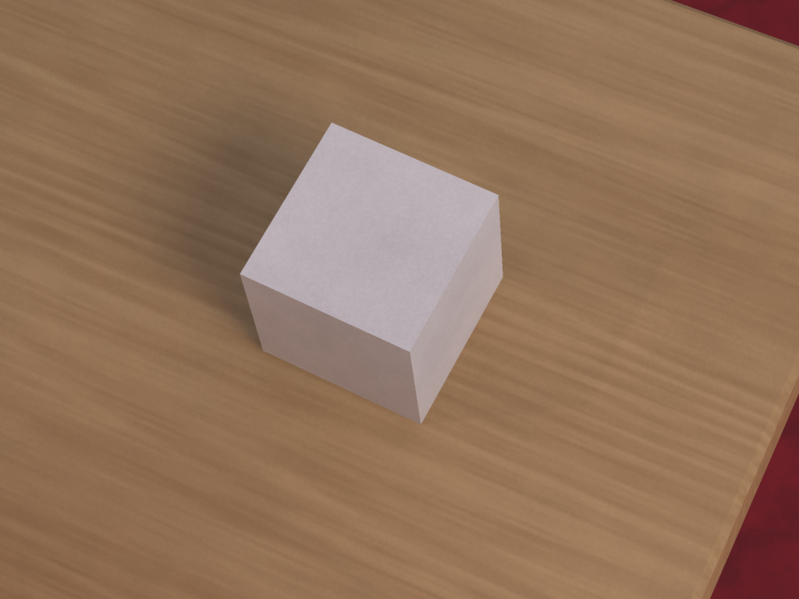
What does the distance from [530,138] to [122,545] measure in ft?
0.44

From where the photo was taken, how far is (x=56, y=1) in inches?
21.60

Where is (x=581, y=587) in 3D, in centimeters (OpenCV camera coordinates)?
(3.9, 6.2, 47.7)

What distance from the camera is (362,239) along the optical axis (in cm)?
47.0

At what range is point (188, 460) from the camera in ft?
1.62

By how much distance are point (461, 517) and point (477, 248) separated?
0.195ft

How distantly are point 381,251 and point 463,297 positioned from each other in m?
0.02

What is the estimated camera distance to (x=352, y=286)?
1.528 feet

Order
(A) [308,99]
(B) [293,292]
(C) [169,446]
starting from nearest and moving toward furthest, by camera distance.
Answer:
(B) [293,292] → (C) [169,446] → (A) [308,99]

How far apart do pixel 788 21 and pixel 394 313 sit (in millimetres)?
1216

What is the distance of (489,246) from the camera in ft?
1.59

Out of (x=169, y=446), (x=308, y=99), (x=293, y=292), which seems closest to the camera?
(x=293, y=292)

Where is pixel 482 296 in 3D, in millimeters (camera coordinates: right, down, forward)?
(19, -1, 499)

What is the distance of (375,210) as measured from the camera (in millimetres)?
473

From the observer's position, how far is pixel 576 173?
519 millimetres

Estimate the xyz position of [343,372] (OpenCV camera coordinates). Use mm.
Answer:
(-12, 16, 491)

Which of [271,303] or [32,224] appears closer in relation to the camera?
[271,303]

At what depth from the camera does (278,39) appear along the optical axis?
0.54m

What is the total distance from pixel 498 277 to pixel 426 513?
57 millimetres

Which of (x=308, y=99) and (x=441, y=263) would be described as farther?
(x=308, y=99)

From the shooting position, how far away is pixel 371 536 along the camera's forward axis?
0.48 metres

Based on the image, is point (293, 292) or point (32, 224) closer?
point (293, 292)
